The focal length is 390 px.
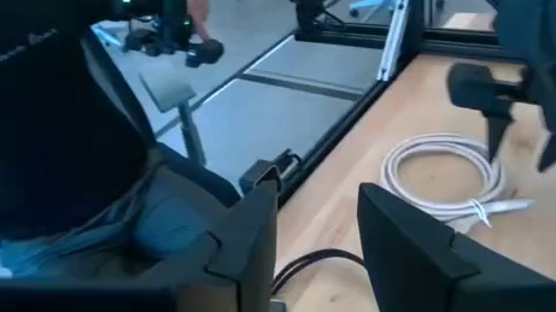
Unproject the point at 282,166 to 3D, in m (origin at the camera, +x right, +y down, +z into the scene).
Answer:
(0.007, 0.014, 0.518)

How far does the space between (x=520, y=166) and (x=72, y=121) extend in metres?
0.773

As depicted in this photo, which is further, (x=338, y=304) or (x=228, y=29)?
(x=228, y=29)

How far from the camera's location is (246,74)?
274.9cm

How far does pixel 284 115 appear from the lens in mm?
2213

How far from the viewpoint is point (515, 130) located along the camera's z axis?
0.505 m

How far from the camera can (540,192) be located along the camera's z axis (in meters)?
0.425

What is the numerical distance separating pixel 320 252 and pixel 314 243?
1.25 inches

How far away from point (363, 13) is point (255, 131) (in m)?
1.455

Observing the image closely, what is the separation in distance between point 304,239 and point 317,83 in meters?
2.024

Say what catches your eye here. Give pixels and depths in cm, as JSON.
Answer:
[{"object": "black shirt", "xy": [9, 98], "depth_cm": 67.8}]

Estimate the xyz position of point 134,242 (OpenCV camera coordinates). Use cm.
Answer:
(-31.7, 19.1, 88.2)

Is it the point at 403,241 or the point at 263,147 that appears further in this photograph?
the point at 263,147

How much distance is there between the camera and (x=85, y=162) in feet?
2.660

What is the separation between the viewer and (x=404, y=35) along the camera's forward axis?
2.298ft

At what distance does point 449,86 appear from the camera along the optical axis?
1.288ft

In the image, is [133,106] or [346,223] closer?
[346,223]

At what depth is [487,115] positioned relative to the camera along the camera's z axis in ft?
1.264
